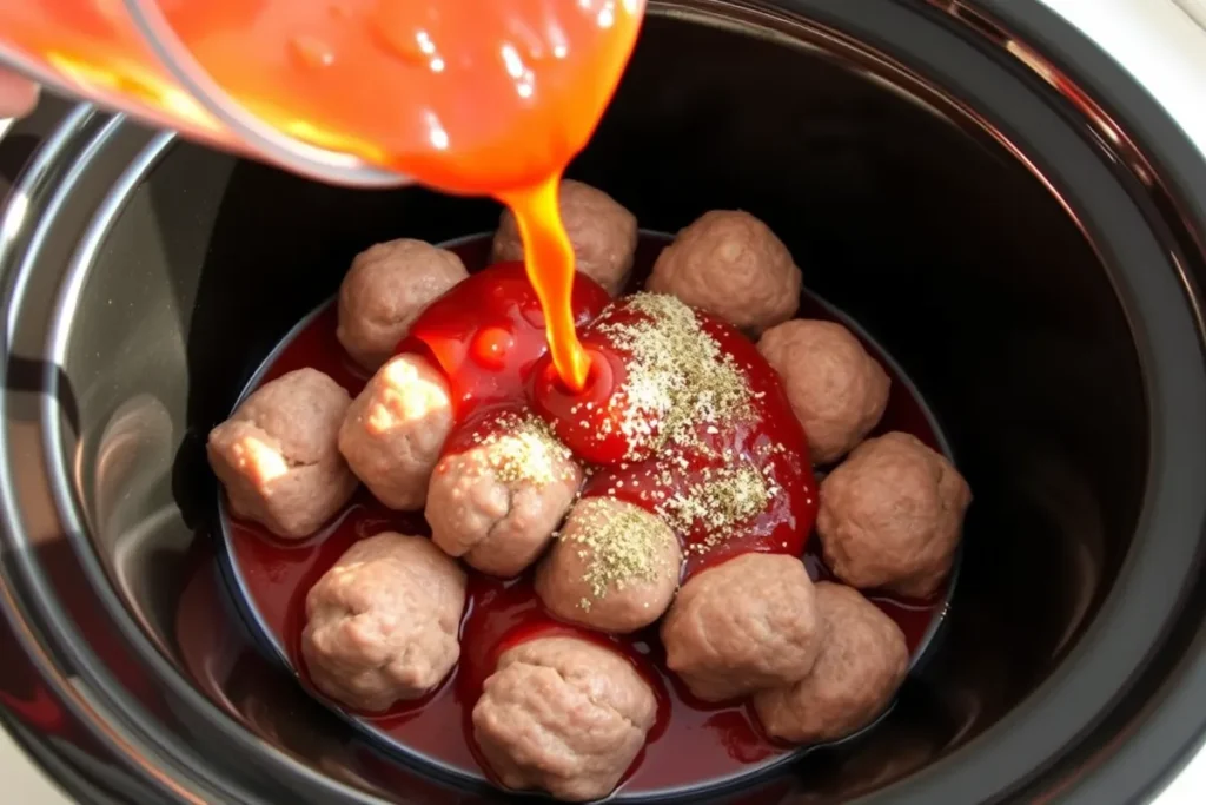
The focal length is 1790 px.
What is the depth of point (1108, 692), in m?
0.34
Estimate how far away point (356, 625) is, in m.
0.39
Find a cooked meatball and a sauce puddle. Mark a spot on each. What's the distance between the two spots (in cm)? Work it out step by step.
Cooked meatball: pixel (384, 622), depth ≈ 38.7 cm
Sauce puddle: pixel (511, 601), depth ≈ 41.8 cm
Difference across the image ≈ 2.6 cm
Depth difference = 41.8 - 38.7 = 3.1 cm
Total distance = √(difference across the image² + depth difference²) = √(2.6² + 3.1²) = 4.0 cm
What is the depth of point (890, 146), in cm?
42.8
